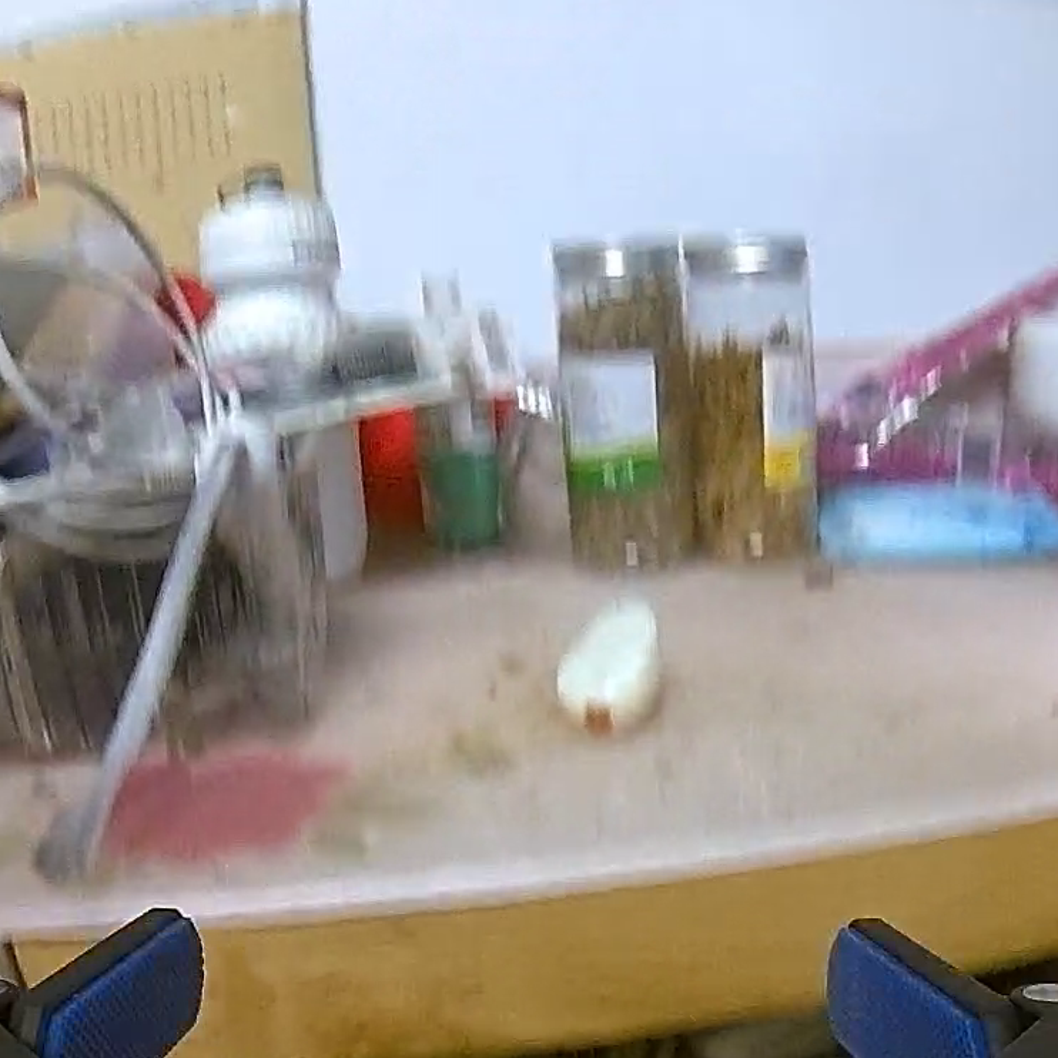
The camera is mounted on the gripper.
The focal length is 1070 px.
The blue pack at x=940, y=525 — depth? Estimated at 46.6 centimeters.
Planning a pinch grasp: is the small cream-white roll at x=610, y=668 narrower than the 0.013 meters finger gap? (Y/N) N
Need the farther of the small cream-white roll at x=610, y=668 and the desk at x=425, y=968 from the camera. The small cream-white roll lies farther out.
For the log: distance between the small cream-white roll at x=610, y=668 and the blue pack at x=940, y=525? Straight line: 23.6 centimeters.
